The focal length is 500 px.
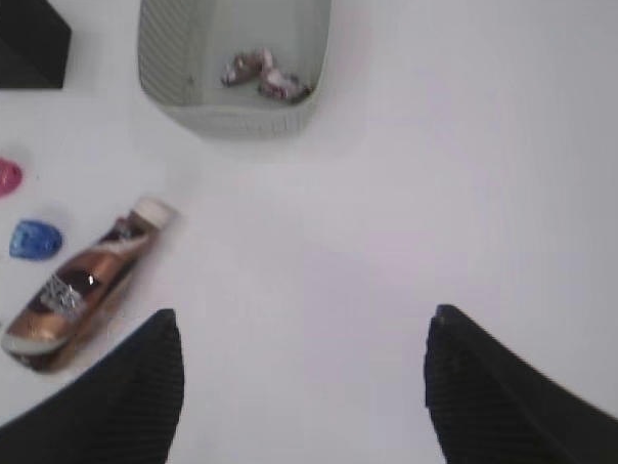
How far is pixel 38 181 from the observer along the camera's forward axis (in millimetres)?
475

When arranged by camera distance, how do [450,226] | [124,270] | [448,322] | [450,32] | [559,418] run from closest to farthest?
[559,418] → [448,322] → [124,270] → [450,226] → [450,32]

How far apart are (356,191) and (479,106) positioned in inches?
5.62

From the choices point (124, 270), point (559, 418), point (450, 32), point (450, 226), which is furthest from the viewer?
point (450, 32)

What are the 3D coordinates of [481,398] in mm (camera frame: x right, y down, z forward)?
(30, 29, 88)

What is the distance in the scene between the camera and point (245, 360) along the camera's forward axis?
0.436m

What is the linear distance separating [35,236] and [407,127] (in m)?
0.352

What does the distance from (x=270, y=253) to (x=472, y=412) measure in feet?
1.203

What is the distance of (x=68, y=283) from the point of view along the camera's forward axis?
398 mm

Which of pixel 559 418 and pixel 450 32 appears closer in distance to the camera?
pixel 559 418

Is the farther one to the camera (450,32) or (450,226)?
(450,32)

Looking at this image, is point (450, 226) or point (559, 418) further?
point (450, 226)

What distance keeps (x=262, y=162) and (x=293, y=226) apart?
69mm

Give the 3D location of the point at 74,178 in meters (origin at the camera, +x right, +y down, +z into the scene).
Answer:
(-0.222, -0.050, 0.475)

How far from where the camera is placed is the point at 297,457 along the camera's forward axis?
1.378 ft

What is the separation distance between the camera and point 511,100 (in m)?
0.473

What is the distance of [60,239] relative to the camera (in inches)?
18.14

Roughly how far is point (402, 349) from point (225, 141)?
0.249m

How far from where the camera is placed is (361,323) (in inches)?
17.28

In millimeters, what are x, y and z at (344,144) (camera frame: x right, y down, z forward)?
(33, -82, 472)

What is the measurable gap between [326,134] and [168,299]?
0.689 feet

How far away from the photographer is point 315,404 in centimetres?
42.7

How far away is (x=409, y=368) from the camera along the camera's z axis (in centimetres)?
43.0
